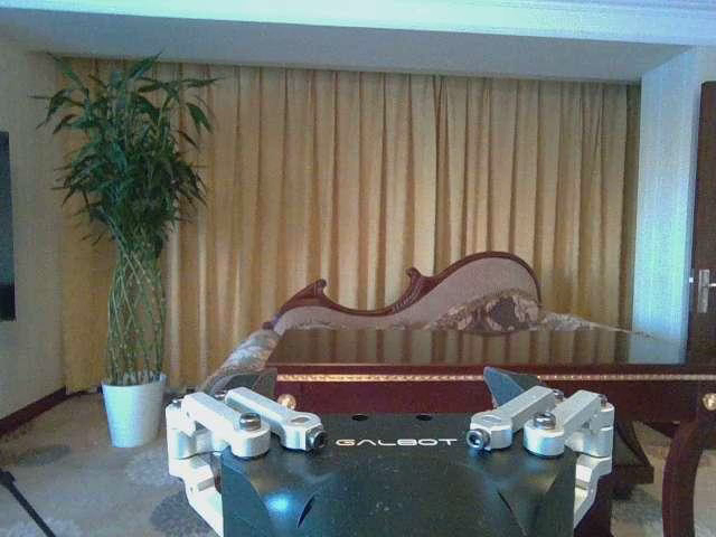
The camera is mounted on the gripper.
If you measured straight from the spot at pixel (x=640, y=404) to the spot at pixel (x=154, y=386) with a ruler, what would you get? No need to be exact.
About 2.3 m apart.

Compute the norm of the vector from the spot at pixel (x=630, y=276) to the spot at pixel (x=198, y=55). No need to be exact.
My estimate is 3.5 m.

How far into the scene is the spot at pixel (x=123, y=90), counting from the camera? No need to be exact.
It's 2.3 m away.

How far do you reckon the spot at pixel (x=66, y=308) is from the spot at pixel (x=123, y=90)? No need to be exact.
approx 1.6 m

Which is closer to the camera if you compare the spot at pixel (x=640, y=404) and the spot at pixel (x=91, y=172)?
The spot at pixel (x=640, y=404) is closest.

The spot at pixel (x=154, y=386): less than 5 m from camera? True or false?
True

Let me know the depth of the spot at pixel (x=66, y=308). No need to be exact.
Approximately 3.0 m.

Tell me whether the spot at pixel (x=630, y=276) is closer to the camera than the spot at pixel (x=198, y=55). True or false?
False

